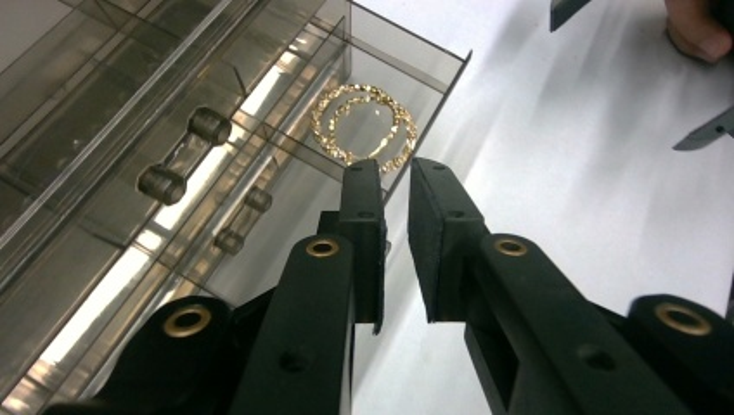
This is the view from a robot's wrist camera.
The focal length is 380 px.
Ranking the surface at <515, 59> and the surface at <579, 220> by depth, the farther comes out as the surface at <515, 59>.
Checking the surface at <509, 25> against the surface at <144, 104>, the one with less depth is the surface at <144, 104>.
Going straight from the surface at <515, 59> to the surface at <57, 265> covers 27 cm.
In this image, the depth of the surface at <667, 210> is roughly 22 cm.
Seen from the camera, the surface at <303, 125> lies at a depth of 21 cm.
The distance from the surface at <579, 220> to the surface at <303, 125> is 17 cm.
